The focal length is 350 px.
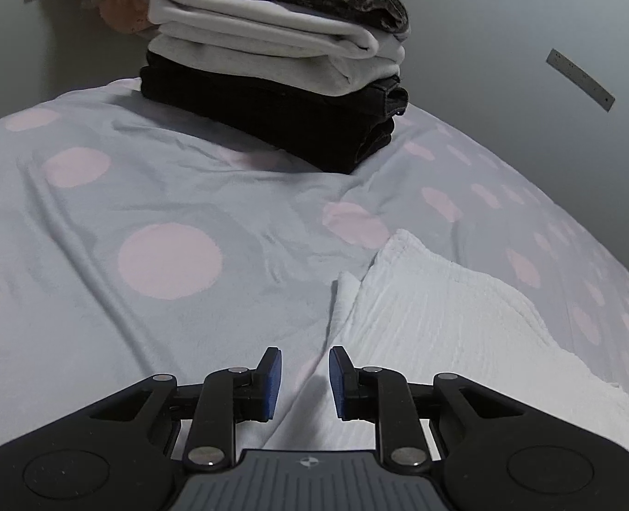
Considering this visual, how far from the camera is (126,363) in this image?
158 millimetres

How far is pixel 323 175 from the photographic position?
0.357 meters

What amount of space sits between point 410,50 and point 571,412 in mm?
1734

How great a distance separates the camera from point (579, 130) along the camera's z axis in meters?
1.257

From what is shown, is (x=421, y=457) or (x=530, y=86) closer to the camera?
(x=421, y=457)

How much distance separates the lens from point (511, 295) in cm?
33.7

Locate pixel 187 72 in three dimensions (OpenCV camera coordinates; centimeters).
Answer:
(-15.1, -22.1, 35.4)

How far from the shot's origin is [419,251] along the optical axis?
13.04 inches

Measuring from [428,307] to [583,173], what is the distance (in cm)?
170.7

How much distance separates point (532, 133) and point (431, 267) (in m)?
1.567

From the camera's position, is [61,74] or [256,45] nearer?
[256,45]

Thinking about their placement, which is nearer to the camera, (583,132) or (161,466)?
(161,466)

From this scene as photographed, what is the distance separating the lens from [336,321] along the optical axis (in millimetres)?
233

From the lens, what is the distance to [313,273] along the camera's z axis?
0.853ft

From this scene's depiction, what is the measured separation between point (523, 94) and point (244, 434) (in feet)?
5.943

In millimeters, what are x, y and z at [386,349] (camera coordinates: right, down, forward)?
(50, 64, 228)

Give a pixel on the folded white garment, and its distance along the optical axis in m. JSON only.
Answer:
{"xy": [459, 325], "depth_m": 0.273}

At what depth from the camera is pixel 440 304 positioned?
0.284 metres
